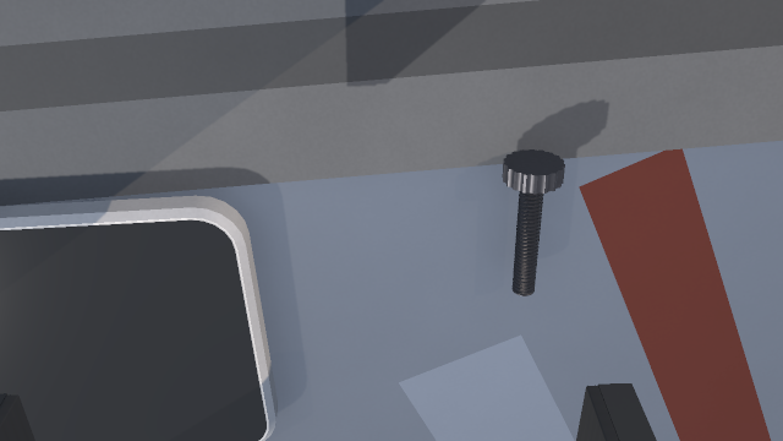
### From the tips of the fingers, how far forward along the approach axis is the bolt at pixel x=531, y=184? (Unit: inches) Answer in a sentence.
Along the gripper's pointing direction, the bolt at pixel x=531, y=184 lies ahead of the fingertips by 1.7 inches.

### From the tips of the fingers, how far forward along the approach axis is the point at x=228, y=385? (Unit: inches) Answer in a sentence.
Along the gripper's pointing direction, the point at x=228, y=385 lies ahead of the fingertips by 1.8 inches.

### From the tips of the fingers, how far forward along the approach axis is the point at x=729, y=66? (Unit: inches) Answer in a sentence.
Along the gripper's pointing direction, the point at x=729, y=66 lies ahead of the fingertips by 2.2 inches.

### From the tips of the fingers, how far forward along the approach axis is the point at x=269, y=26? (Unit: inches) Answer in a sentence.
Along the gripper's pointing direction, the point at x=269, y=26 lies ahead of the fingertips by 2.1 inches.

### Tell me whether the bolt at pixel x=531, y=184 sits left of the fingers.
no

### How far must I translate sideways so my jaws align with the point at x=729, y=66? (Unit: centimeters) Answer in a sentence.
The lateral offset of the point at x=729, y=66 from the gripper fingertips is 7.9 centimeters to the right.

